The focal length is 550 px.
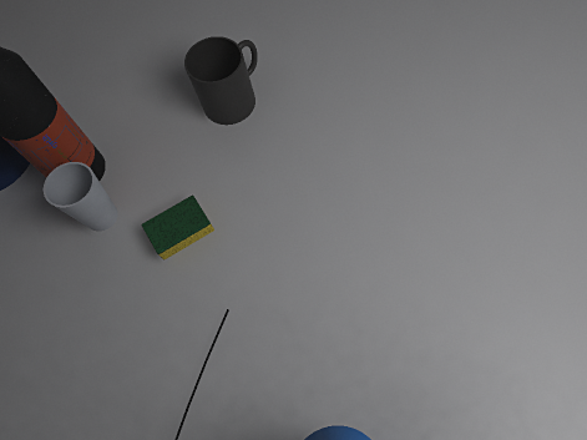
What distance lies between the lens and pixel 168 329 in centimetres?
79.0

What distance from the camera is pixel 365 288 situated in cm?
78.0

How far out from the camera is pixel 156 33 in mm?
1034

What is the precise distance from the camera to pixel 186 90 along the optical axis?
0.970 m

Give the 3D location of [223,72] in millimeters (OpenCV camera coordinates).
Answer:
(-116, -249, 942)

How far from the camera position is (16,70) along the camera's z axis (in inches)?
27.65

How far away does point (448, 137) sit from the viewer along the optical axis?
869mm

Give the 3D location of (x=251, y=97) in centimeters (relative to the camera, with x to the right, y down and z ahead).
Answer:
(-6.8, -20.2, 91.3)

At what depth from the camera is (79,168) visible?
0.811 meters

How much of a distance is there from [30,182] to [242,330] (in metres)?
0.443

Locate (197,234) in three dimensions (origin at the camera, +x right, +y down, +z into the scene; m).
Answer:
(-0.142, 0.023, 0.829)

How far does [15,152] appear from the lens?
0.904 m

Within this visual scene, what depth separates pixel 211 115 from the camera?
3.005ft
